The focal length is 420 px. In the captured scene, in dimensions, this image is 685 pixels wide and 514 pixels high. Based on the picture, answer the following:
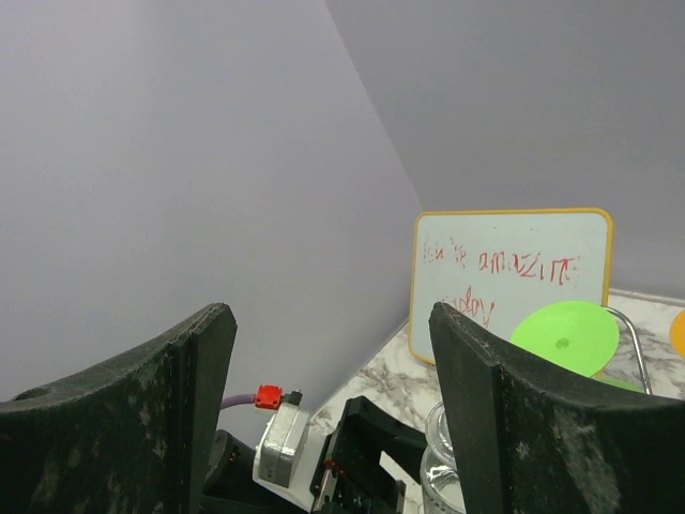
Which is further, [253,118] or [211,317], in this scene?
[253,118]

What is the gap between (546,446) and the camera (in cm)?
6.3

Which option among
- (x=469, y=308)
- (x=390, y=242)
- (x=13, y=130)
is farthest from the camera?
(x=390, y=242)

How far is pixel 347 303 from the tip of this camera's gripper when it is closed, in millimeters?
760

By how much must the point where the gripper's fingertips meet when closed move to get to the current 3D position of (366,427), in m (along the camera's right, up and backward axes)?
(0.023, -0.119, -0.197)

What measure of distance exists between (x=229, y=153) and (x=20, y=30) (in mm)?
310

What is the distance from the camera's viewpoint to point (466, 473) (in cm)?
10.6

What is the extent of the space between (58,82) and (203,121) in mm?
202

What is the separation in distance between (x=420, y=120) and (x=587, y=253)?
418 mm

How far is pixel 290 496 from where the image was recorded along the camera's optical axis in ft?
0.923

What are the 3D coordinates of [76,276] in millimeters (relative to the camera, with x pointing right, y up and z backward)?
(-396, -24, -610)

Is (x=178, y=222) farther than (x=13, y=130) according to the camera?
Yes

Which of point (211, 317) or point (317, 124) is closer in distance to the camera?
point (211, 317)

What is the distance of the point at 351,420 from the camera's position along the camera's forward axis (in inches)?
13.58

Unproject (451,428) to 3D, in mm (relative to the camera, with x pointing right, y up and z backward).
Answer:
(31, -49, -121)

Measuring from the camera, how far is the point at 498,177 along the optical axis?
0.780 metres

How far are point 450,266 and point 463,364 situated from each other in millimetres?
658

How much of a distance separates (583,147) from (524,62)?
15.4 cm

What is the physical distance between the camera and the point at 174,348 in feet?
0.331

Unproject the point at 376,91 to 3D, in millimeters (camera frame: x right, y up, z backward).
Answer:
(62, 346, -859)

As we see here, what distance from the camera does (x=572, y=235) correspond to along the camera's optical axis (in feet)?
1.889

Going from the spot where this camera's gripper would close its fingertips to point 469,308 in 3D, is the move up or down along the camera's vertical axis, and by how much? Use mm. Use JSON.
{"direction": "down", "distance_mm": 63}

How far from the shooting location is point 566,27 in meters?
0.541

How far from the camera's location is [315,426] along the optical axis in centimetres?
81.0

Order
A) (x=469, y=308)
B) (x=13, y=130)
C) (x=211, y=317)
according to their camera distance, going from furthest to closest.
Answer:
(x=469, y=308) → (x=13, y=130) → (x=211, y=317)

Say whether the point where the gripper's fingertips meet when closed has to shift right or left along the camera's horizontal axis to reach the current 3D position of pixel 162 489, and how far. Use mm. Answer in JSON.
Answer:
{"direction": "left", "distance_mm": 35}

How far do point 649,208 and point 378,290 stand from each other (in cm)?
52.5
